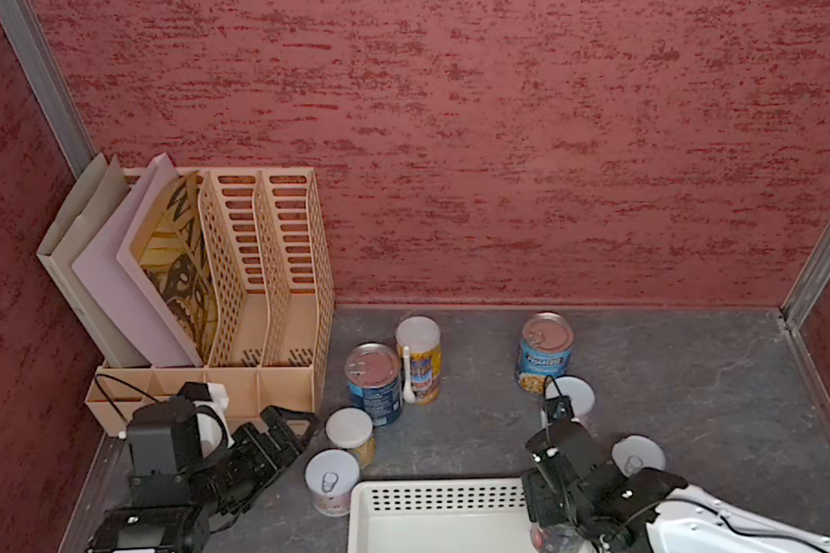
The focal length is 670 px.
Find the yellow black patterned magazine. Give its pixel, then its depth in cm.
(175, 248), 100.4 cm
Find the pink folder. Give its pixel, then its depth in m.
(112, 268), 0.881 m
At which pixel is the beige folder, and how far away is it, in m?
(101, 189), 0.957 m
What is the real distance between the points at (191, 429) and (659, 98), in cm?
76.8
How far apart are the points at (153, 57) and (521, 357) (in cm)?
67.3
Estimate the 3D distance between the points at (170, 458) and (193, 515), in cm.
5.6
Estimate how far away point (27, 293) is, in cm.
89.9
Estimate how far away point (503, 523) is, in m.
0.954
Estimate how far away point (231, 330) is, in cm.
115.5
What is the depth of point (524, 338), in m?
1.052
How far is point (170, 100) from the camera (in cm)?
96.0
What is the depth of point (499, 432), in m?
1.064
